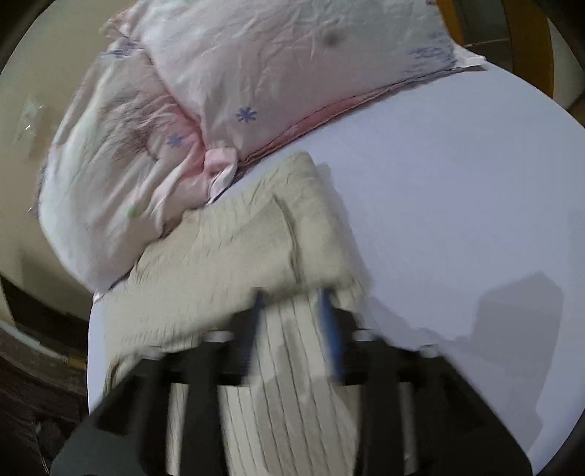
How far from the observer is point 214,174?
29.8 cm

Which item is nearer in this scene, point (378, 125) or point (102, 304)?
point (378, 125)

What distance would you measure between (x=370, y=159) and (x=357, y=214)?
0.063m

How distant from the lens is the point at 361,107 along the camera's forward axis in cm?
23.9

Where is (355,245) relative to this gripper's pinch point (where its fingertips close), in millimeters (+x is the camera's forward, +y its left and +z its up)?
(31, -48, 34)

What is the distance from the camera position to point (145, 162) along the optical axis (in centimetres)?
25.9

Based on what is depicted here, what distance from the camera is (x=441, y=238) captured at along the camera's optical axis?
12.8 cm

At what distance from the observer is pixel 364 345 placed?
2.84 inches

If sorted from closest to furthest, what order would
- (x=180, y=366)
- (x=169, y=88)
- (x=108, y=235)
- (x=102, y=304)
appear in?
(x=180, y=366), (x=169, y=88), (x=108, y=235), (x=102, y=304)

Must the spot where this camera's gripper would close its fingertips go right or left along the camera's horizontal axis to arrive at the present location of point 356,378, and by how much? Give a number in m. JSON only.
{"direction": "right", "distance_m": 0.022}

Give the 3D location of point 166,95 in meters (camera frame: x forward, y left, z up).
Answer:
(0.235, 0.175, 0.210)

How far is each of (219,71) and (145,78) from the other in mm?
136

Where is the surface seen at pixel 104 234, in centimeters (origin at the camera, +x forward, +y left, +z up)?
(29.0, 31.6, 1.3)

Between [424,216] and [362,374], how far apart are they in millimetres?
124

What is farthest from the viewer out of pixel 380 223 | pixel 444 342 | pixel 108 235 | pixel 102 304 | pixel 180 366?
pixel 102 304

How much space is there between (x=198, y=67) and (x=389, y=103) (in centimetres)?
23.4

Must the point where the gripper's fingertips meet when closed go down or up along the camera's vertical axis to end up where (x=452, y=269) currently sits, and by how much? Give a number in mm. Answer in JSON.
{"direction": "up", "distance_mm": 19}

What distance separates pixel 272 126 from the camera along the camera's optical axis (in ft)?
0.837

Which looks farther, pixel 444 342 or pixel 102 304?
pixel 102 304

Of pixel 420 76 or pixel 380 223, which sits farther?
pixel 420 76

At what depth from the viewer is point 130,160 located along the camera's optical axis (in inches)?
9.81

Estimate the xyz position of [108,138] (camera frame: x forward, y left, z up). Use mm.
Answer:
(219, 257, 148)

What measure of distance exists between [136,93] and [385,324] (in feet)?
1.277

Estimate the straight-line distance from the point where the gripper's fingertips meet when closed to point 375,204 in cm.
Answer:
10.2

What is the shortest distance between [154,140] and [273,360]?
307 mm

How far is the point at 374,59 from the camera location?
7.44 inches

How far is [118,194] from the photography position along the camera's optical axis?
0.868 ft
